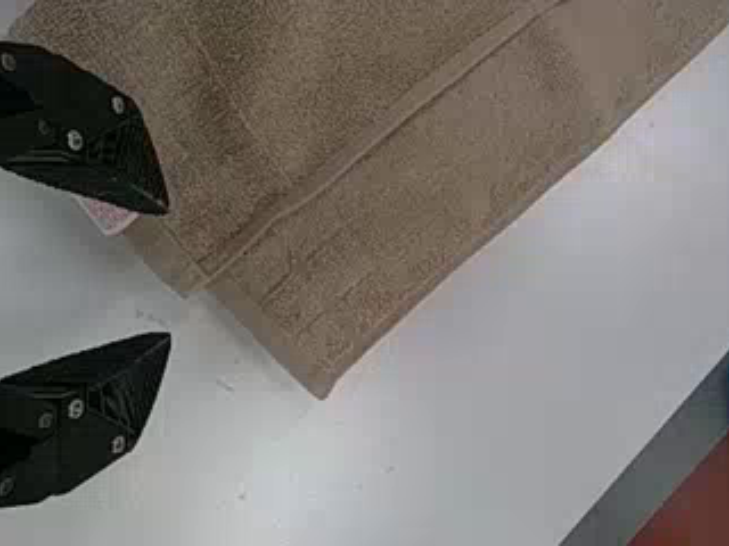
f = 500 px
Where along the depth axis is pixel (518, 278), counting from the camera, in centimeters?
roughly 29.2 centimeters
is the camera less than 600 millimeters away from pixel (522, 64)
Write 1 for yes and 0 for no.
1
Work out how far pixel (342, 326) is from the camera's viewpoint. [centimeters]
roughly 24.5 centimeters
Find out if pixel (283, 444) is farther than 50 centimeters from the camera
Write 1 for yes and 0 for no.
0
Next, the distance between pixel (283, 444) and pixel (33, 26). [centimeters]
roughly 21.5 centimeters
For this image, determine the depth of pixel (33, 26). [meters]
roughly 0.171 meters
